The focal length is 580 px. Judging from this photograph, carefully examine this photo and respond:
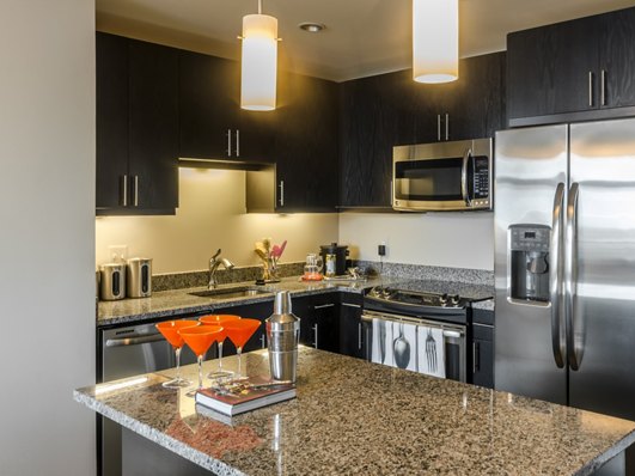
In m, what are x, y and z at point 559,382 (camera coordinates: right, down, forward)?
(1.16, 0.69, 2.78)

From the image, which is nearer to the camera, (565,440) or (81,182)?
(565,440)

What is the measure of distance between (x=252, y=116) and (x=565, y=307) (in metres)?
2.25

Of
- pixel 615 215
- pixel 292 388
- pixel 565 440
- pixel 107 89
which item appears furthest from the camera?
pixel 107 89

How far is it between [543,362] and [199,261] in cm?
226

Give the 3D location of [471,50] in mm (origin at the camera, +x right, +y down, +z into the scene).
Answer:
(987, -1197, 3700)

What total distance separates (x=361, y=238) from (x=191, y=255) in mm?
1504

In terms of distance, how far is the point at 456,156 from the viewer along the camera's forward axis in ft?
12.1

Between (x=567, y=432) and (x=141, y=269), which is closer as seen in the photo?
(x=567, y=432)

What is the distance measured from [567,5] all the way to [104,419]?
311 cm

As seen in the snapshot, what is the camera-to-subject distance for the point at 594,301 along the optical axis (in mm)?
2650

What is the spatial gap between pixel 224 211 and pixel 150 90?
3.53 feet

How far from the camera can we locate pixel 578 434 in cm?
140

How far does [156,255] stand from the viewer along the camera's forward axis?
3.70 meters

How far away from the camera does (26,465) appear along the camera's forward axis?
8.51 feet

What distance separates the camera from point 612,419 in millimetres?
1514

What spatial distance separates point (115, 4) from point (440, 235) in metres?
2.60

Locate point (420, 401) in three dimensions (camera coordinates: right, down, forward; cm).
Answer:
(30, 47, 167)

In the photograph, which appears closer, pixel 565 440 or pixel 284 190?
pixel 565 440

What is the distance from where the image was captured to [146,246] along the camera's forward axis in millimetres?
3652

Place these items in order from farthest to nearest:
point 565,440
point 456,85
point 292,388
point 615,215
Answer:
point 456,85 → point 615,215 → point 292,388 → point 565,440

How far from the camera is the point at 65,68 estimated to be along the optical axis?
2.71 m

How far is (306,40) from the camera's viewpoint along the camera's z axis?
11.8 ft
